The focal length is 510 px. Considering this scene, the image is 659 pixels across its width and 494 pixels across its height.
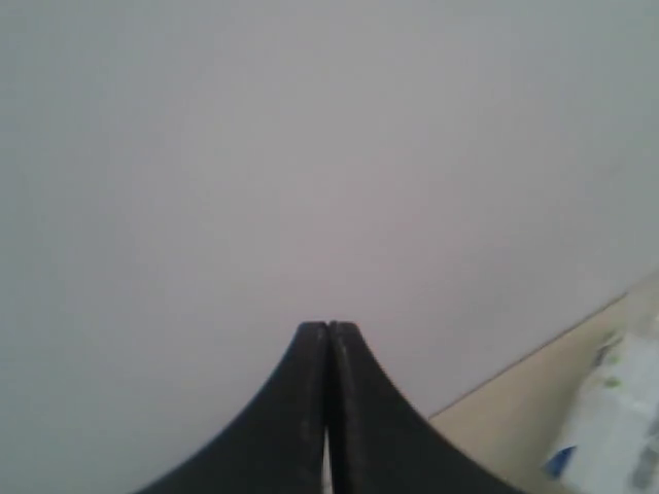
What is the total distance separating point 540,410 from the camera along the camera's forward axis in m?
0.425

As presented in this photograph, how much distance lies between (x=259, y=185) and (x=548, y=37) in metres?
0.195

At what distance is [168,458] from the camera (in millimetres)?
457

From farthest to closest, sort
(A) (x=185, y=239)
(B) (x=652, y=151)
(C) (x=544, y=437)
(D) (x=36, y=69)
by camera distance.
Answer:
(C) (x=544, y=437), (B) (x=652, y=151), (A) (x=185, y=239), (D) (x=36, y=69)

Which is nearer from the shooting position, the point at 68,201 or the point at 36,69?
the point at 36,69

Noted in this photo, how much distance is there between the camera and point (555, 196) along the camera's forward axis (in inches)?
14.70

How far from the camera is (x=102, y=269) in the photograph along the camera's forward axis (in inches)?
13.26

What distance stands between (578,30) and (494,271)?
18.3 cm

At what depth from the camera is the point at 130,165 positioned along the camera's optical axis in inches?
11.88

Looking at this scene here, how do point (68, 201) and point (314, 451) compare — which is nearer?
point (314, 451)

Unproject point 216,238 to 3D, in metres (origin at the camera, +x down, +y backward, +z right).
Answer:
(0.009, -0.340, -0.075)

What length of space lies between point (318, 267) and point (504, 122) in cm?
15.9

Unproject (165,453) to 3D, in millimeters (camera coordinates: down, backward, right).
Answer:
(203, -453, -144)

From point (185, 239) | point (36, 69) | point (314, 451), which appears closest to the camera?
point (314, 451)

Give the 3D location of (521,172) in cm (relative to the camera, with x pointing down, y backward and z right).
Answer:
(-3.6, -35.5, 13.5)

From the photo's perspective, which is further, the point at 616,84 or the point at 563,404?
the point at 563,404

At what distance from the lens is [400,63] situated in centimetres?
29.6

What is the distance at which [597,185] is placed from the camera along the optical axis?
376 mm

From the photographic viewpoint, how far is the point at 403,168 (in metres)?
0.335

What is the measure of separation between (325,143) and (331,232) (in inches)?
2.65

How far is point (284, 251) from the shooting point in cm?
35.5

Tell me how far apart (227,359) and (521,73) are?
11.66 inches

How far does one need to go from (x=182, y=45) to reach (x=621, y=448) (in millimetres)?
350
